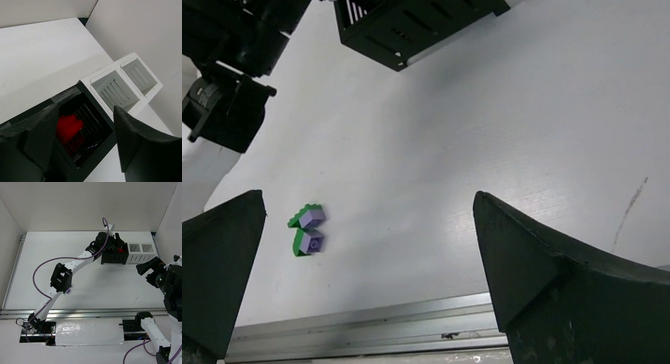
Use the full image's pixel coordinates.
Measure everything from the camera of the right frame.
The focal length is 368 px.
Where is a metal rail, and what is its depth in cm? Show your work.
Position in the image: (374, 330)
Endpoints: (363, 310), (366, 355)
Span in the image = √((366 − 363)² + (355 − 310)²) = 45 px
Real span ≈ 6.6 cm
Distance = focal length × real span / span in the image = 368 × 6.6 / 45 = 54.0 cm
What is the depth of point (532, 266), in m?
0.09
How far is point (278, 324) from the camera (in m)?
0.69
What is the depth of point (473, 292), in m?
0.47
